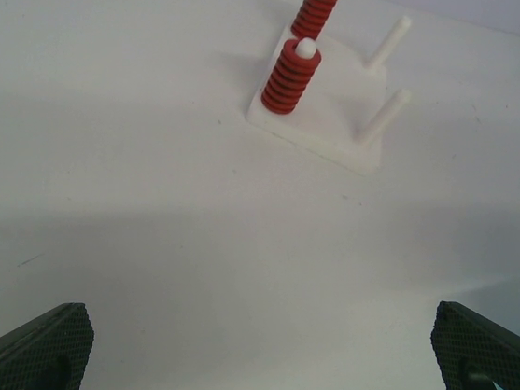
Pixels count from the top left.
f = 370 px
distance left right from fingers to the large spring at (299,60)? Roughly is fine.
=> Just about 3 cm to the right.
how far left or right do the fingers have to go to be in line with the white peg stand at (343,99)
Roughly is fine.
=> Approximately 8 cm to the right.
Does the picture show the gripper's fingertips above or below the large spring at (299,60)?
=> The gripper's fingertips appear below the large spring at (299,60) in the picture.
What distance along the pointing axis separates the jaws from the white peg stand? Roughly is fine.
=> The white peg stand: 27 cm.
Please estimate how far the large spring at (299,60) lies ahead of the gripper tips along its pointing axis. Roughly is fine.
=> 20 cm or so.
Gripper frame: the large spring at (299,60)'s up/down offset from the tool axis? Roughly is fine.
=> It's 5 cm up.
